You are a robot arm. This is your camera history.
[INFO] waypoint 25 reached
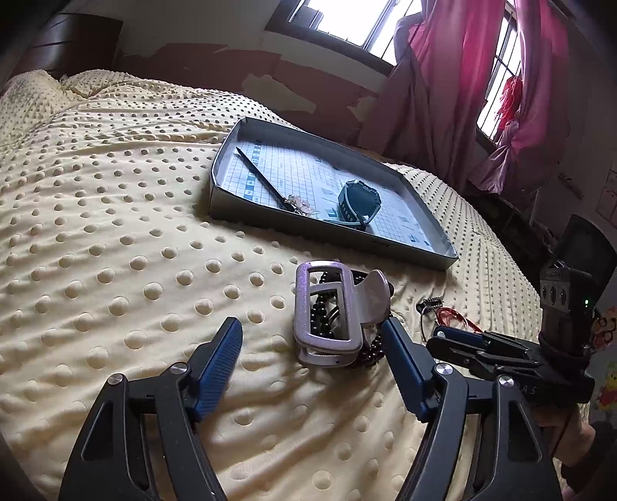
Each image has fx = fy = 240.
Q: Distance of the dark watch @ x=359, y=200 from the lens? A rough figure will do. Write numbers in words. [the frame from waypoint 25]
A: thirty centimetres
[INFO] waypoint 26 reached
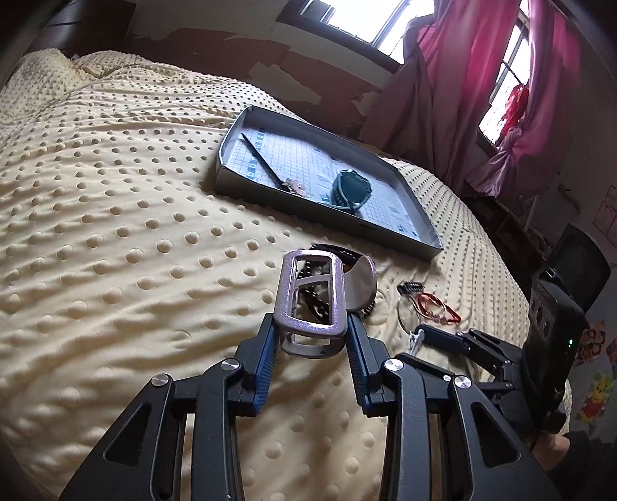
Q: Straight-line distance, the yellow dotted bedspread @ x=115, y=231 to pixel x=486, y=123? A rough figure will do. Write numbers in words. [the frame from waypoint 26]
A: one hundred seventy-four centimetres
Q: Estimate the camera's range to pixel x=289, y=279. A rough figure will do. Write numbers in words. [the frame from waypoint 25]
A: seventeen centimetres
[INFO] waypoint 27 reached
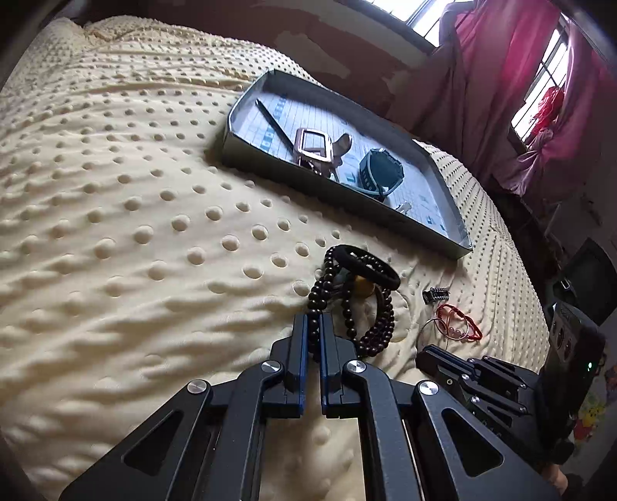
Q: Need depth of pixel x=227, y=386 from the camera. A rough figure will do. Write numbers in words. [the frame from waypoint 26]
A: seven centimetres
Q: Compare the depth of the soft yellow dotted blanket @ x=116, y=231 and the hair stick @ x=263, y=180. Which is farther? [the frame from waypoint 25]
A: the hair stick
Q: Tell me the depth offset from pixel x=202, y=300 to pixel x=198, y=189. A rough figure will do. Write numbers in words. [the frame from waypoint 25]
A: ten centimetres
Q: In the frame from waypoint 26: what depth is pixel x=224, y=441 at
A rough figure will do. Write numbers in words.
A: four centimetres
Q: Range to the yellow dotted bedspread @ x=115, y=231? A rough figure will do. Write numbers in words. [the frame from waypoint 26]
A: eleven centimetres
